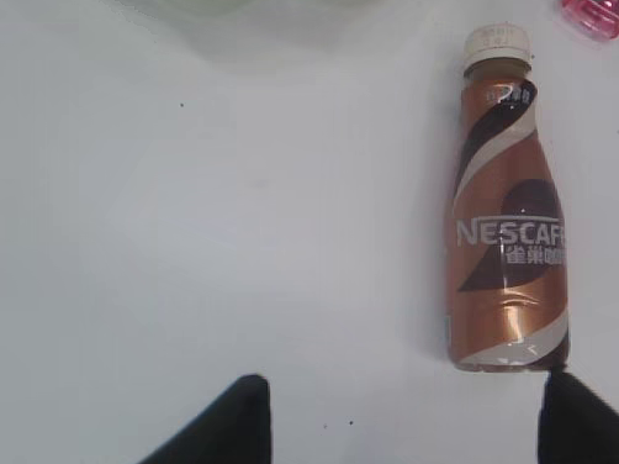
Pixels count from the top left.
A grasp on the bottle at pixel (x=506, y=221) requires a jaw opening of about 2 inches.
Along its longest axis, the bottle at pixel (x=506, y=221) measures 6 inches.
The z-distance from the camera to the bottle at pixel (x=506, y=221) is 11 inches.
